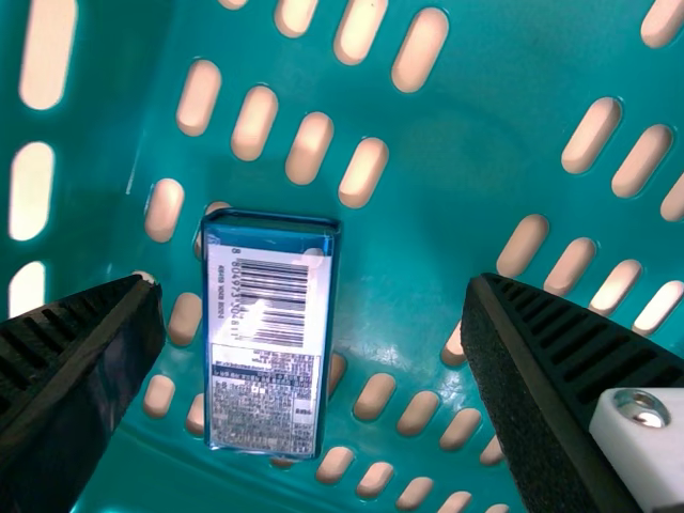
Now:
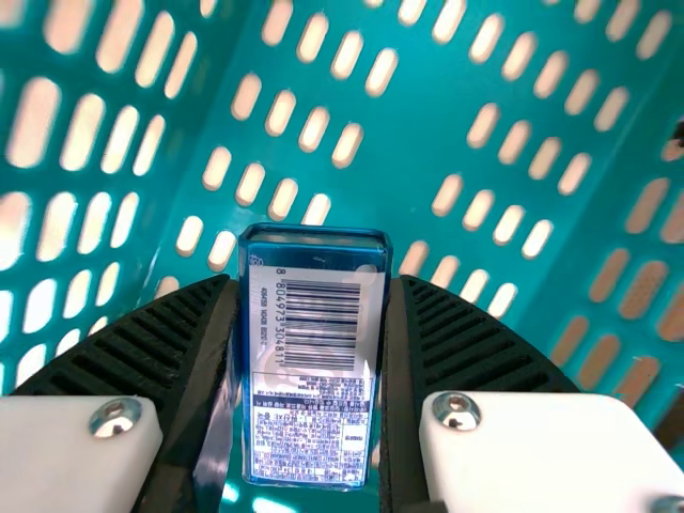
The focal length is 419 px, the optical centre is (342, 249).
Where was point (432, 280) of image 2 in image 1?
[548, 277]
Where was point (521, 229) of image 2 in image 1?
out of view
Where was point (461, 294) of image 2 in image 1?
[593, 298]
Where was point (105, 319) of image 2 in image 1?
hidden
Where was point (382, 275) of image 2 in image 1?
moved
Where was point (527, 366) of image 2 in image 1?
on the gripper
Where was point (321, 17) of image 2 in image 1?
out of view
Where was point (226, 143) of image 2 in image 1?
[211, 53]
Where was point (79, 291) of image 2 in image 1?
out of view
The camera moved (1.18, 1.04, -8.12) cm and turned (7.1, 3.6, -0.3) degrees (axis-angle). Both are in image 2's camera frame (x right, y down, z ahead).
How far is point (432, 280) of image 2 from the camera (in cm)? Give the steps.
Same point in image 1: (548, 277)
Lens distortion: small
Corrected for the turn = (548, 277) rotated by (-7.1, -3.6, 0.3) degrees = (519, 329)
Disparity in x = 519 - 432 = 87 px
Pixels from centre = 519 - 342 = 177 px
Depth = (focal length × move right - pixels from centre × move ahead) / disparity = (419 × 1.18 - 177 × (-8.12)) / 87 = (494.42 - (-1437.24)) / 87 = 1931.66 / 87 = 22.2 cm
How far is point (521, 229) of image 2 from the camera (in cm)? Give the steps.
Same point in image 1: out of view, so can't triangulate
Depth by eye ≈ 21.5 cm
